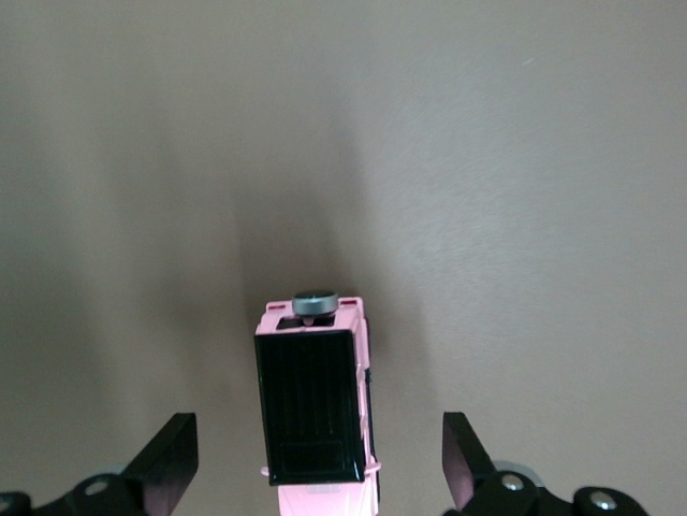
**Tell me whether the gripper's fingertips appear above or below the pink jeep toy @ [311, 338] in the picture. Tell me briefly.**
In the picture, the gripper's fingertips are below the pink jeep toy @ [311, 338].

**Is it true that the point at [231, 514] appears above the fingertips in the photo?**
No.

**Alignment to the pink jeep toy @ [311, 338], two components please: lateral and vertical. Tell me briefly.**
0.2 inches left and 1.1 inches up, roughly.

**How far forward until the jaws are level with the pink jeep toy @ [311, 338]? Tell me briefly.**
About 0.7 inches, forward only.

